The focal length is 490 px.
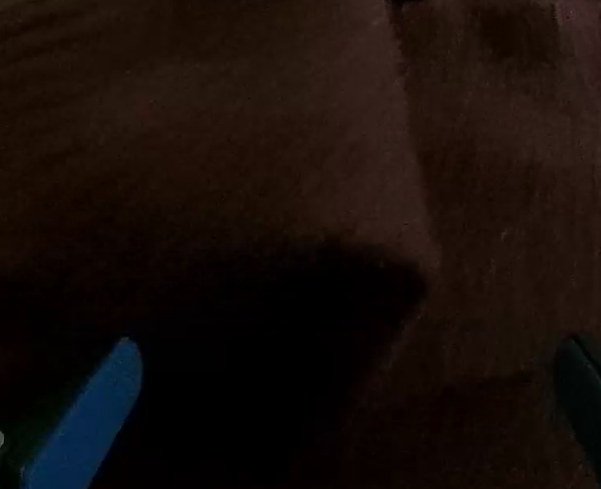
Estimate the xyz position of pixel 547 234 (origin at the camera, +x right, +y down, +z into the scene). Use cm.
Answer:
(9.7, -0.2, 17.7)

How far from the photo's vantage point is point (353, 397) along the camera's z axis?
0.507ft

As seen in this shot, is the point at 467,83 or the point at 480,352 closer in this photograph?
the point at 480,352

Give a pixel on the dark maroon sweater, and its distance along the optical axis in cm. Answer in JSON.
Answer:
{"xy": [212, 150], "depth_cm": 13.2}

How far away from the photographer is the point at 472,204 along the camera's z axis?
17.7 cm

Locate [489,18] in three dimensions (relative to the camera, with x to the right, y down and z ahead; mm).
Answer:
(85, -101, 194)

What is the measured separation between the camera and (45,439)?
0.07 m

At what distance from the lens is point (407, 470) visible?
15.7 cm

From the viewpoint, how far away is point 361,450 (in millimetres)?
158

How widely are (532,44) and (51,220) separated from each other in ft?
0.67

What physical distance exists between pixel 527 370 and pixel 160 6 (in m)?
0.18

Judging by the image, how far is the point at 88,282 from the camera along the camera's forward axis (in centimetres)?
13.8

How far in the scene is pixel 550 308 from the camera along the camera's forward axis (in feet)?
0.56

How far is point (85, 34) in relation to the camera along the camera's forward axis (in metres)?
0.15

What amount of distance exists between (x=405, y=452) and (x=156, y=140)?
0.427 ft

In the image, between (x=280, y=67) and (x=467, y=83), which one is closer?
(x=280, y=67)

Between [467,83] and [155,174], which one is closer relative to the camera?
[155,174]

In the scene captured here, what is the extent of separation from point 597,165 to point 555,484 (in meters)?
0.14
